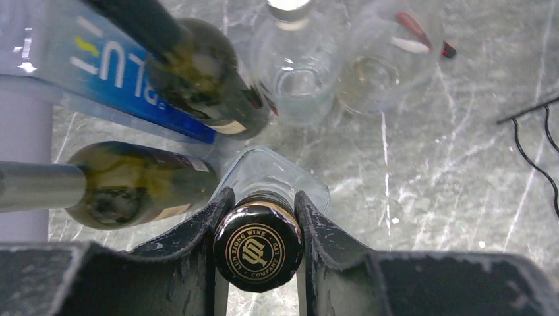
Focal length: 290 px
Q: distance between point 399,193 and point 432,208? Give it in mm. No need to be exact. 47 mm
Measure how far point 361,137 and point 346,30 are from each other. Give it in mm. No need to be exact. 156 mm
the depth at point 270,51? Give it in mm. No need to be exact. 250 mm
